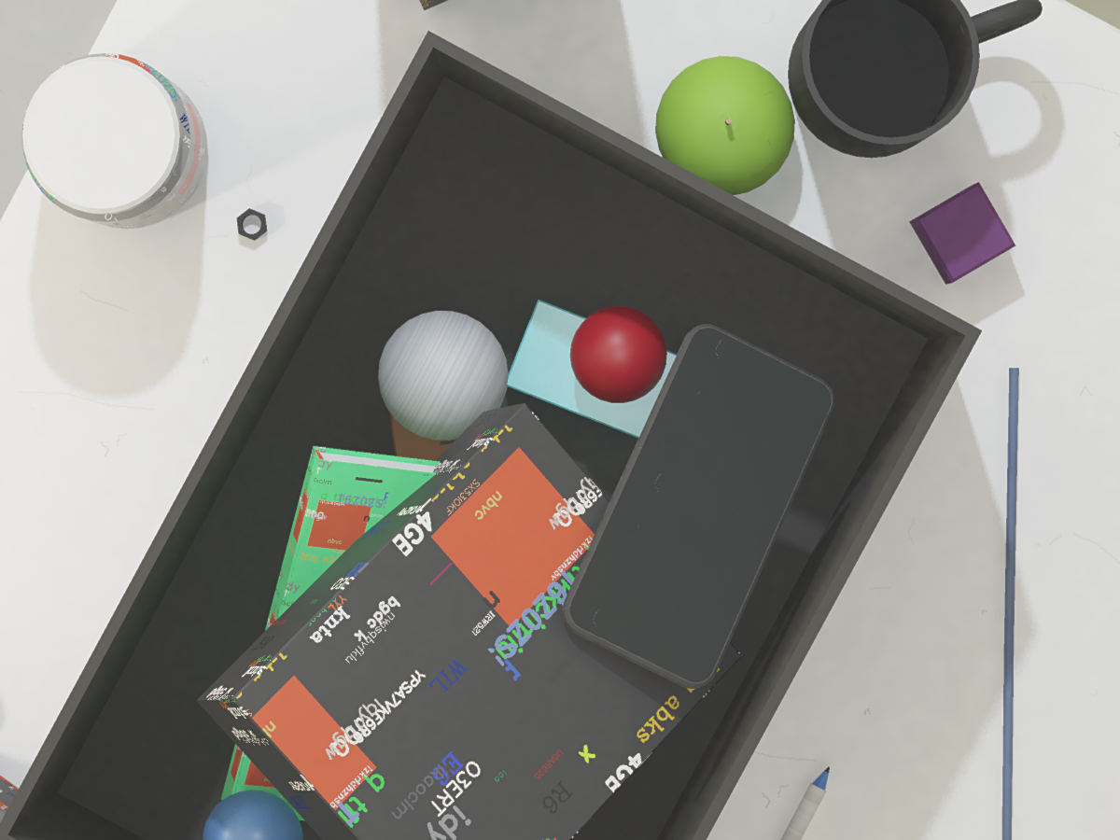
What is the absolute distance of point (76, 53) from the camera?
2.722m

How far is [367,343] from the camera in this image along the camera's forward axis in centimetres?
183.1

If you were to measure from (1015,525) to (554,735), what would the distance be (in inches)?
10.76

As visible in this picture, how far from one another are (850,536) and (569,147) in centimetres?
25.0

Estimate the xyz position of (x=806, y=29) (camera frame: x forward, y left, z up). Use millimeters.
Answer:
(1723, -105, 167)

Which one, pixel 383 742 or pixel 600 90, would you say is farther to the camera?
pixel 600 90

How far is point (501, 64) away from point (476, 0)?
0.103ft

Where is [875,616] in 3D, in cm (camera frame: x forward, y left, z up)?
(183.5, -14.3, -8.9)

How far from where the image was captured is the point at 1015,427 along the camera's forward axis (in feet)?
6.004

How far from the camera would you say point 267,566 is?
1.832m

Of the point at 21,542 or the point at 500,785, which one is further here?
the point at 21,542

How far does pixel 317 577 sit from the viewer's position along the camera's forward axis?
1698mm

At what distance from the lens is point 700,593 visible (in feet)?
5.538

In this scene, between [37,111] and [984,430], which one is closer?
[37,111]

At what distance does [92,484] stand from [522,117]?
0.257 metres

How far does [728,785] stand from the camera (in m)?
1.666

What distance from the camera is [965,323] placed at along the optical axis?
1.664 m
